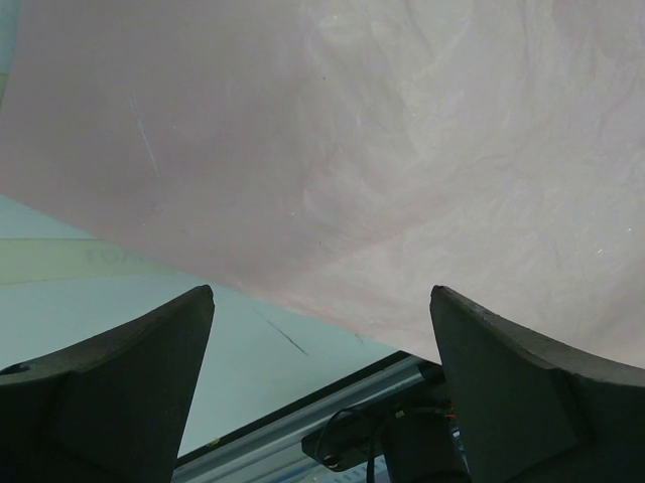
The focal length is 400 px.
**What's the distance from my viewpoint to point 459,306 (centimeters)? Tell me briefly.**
The distance between the lens and point 459,306 is 11.8 cm.

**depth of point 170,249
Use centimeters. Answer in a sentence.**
The estimated depth of point 170,249 from the camera is 22.4 cm.

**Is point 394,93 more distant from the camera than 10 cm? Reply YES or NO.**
YES

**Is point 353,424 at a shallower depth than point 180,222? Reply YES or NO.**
NO

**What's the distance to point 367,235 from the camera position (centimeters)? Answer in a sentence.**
Seen from the camera, point 367,235 lies at a depth of 23.7 cm.

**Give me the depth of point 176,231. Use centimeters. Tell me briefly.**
The camera depth at point 176,231 is 21.8 cm.

